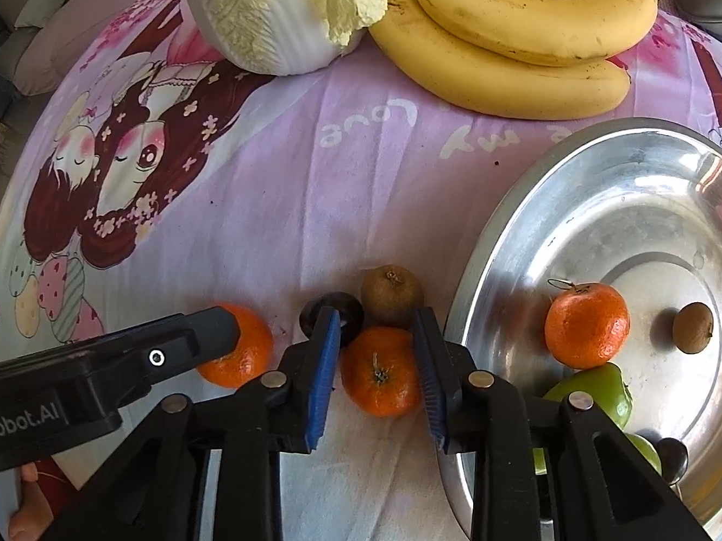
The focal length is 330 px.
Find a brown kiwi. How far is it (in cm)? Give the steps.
Position in the image: (392, 293)
Opposite edges: (361, 290), (424, 301)
Span in pixels = √((424 - 361)² + (301 - 290)²) = 64 px
True span ≈ 2.7 cm
Distance = focal length × true span / span in pixels = 330 × 2.7 / 64 = 13.9 cm
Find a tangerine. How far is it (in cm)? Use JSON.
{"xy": [247, 362], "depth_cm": 13.1}
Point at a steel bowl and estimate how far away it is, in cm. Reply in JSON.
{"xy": [636, 205], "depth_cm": 13.7}
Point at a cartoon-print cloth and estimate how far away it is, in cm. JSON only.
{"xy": [175, 180], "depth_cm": 19.4}
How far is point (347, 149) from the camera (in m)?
0.175
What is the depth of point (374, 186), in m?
0.166
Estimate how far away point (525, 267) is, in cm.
13.4
